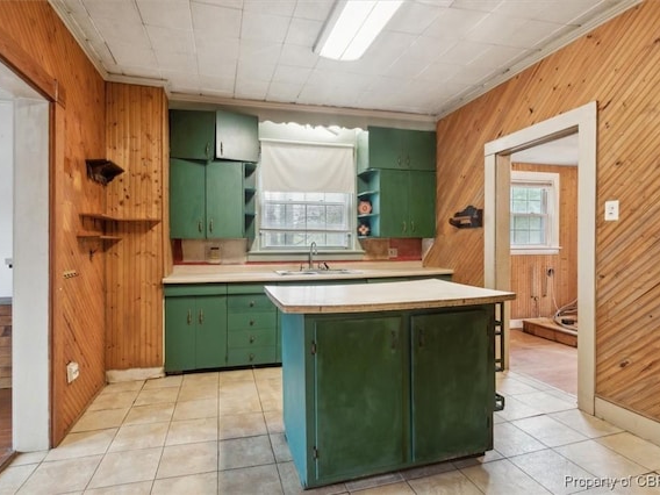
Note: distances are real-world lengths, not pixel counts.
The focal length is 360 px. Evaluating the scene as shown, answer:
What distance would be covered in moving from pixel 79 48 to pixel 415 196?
3561 millimetres

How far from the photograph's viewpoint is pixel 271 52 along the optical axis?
295 cm

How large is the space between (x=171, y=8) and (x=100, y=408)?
9.72ft

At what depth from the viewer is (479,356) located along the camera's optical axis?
2097 millimetres

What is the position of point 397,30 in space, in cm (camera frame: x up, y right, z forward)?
(160, 50, 267)

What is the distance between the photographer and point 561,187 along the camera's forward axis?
5.79 meters

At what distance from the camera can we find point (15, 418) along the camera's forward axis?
2155 mm

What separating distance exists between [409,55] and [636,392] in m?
2.95

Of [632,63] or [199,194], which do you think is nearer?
[632,63]

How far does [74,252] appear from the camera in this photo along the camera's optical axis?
101 inches

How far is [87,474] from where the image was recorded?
1.96 meters

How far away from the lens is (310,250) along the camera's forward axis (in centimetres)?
433

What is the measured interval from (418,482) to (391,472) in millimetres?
150

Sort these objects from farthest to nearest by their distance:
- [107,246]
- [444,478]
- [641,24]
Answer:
[107,246] → [641,24] → [444,478]

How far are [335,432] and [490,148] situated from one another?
3064 millimetres

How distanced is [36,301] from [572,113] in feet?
12.9

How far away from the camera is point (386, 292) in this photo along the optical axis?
86.6 inches

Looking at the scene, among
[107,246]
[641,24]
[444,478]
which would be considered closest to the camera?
[444,478]

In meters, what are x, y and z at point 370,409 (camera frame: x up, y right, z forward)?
(-0.85, 0.21, 1.89)

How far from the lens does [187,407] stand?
2808 mm

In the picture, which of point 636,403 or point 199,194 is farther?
point 199,194

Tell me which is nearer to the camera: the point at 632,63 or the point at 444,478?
the point at 444,478

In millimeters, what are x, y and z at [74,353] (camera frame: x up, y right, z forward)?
(-771, -1850, 2541)
